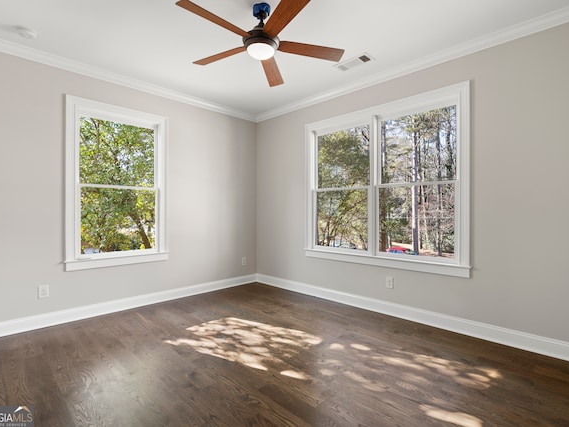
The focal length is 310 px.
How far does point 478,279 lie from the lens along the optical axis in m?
2.98

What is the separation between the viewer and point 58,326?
3283 mm

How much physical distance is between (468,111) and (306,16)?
1.80 m

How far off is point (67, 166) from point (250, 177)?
101 inches

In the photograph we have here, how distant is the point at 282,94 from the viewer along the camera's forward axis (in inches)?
172

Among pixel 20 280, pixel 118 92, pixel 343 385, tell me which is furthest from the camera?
pixel 118 92

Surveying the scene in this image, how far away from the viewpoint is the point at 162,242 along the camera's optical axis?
424 centimetres

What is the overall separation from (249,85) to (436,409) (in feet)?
12.5

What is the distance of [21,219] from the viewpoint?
3.16 metres

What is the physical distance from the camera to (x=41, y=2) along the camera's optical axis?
8.12ft

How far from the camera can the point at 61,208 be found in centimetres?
341

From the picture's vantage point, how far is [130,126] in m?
4.02

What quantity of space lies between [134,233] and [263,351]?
2396mm

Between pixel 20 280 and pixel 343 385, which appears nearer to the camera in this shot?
pixel 343 385

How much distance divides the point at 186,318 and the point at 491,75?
399cm

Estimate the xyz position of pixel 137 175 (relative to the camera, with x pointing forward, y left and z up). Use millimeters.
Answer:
(4070, 1900, 490)

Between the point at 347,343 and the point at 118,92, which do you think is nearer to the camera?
the point at 347,343

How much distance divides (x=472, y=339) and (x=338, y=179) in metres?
2.39

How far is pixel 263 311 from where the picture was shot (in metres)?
3.77

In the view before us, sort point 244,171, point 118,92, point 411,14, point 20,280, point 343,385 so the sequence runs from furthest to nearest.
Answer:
point 244,171 > point 118,92 > point 20,280 > point 411,14 > point 343,385

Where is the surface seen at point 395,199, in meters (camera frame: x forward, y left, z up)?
(3.68, -1.32, 0.17)

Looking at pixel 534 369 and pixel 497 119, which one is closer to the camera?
pixel 534 369

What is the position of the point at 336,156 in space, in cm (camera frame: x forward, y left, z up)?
(432, -72, 79)
